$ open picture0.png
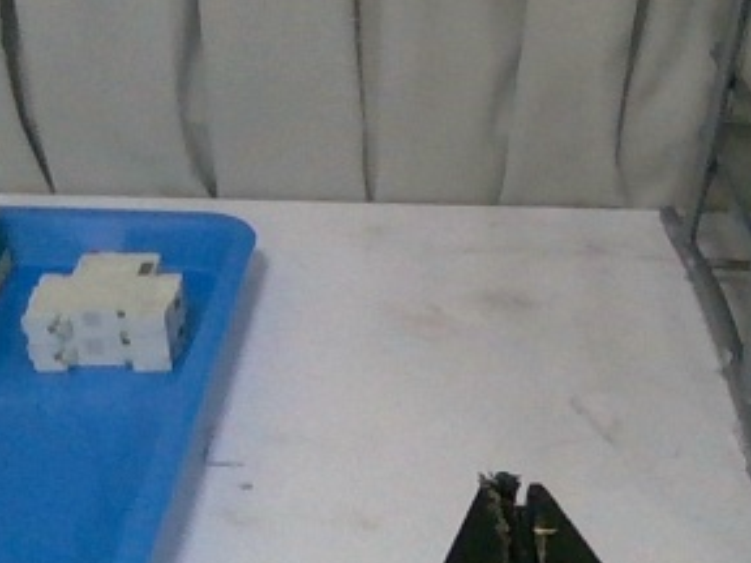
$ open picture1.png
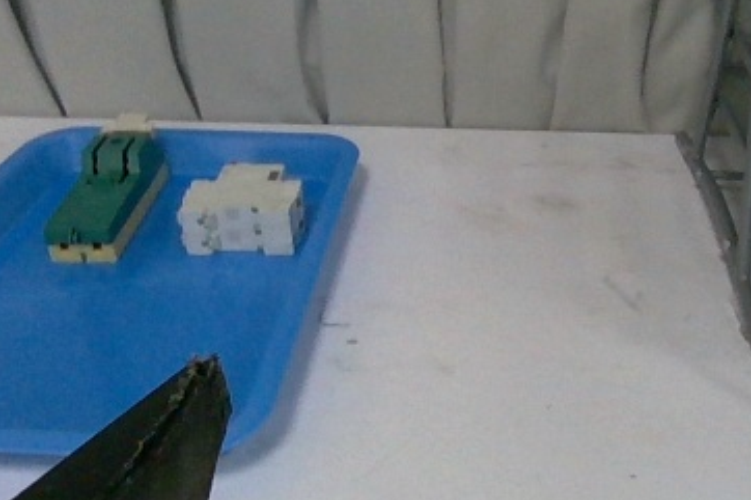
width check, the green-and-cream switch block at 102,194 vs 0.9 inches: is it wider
Yes.
